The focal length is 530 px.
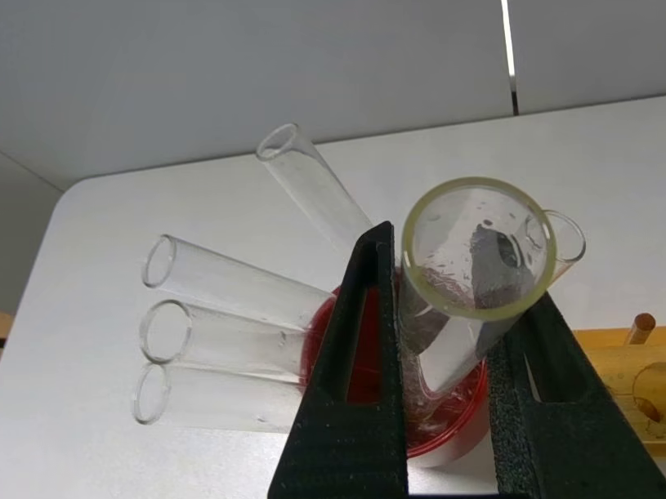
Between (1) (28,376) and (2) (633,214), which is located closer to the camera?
(2) (633,214)

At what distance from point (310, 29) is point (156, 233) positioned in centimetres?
20.7

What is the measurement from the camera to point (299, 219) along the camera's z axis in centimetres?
38.4

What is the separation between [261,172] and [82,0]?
15.8cm

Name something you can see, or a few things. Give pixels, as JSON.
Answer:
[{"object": "drained test tube", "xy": [473, 287]}, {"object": "cup among clear tubes", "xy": [223, 278]}]

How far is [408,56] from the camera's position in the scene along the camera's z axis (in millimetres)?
320

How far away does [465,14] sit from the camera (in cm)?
28.7

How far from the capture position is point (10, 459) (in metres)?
0.384

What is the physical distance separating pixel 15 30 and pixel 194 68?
4.06 inches

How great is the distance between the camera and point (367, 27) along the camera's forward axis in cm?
30.5

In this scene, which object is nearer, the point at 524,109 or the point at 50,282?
the point at 524,109

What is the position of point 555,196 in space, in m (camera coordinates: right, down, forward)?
(0.139, -0.033, 0.316)

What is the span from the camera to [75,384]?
0.392 meters

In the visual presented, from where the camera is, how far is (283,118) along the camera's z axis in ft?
1.272

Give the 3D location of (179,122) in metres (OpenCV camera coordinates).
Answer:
(-0.112, -0.094, 0.406)

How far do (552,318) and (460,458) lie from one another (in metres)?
0.200

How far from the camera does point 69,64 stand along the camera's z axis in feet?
1.190

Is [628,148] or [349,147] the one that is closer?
[628,148]
